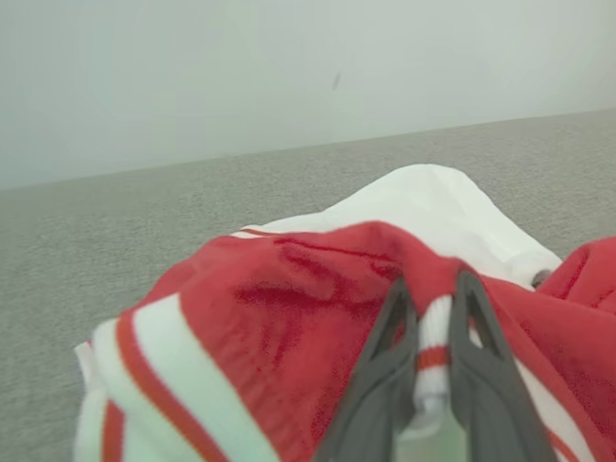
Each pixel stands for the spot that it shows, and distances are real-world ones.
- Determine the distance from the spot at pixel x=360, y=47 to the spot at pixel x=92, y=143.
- 27 centimetres.
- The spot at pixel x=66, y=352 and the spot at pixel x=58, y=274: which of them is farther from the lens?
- The spot at pixel x=58, y=274.
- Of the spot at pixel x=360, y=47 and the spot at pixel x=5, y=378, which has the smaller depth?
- The spot at pixel x=5, y=378.
